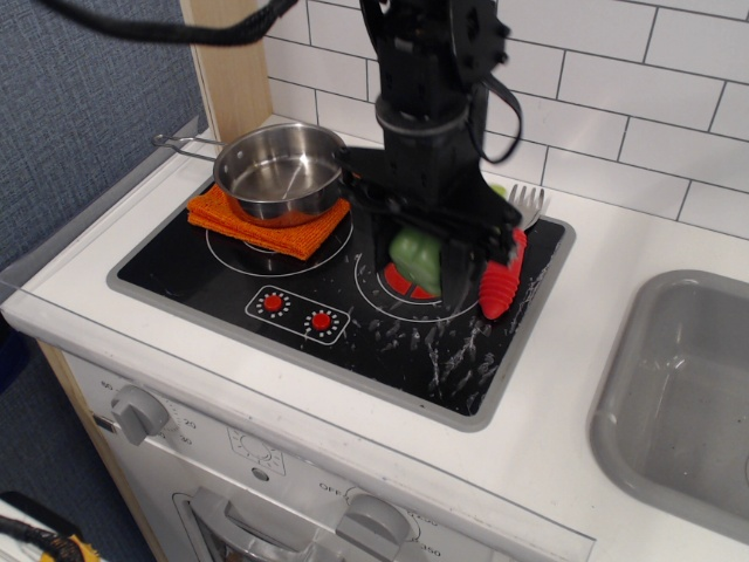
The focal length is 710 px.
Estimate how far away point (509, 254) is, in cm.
32.8
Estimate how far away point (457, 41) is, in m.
0.259
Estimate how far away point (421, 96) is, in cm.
28.5
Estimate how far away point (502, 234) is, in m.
0.323
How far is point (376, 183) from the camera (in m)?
0.340
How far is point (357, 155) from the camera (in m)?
0.354
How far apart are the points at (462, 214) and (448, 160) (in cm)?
2.5
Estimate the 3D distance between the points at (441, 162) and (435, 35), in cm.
5.6
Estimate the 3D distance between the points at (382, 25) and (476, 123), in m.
0.065
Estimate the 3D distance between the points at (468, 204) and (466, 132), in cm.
3.2
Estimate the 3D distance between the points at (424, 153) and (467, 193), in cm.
3.6
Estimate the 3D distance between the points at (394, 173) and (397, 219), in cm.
3.7
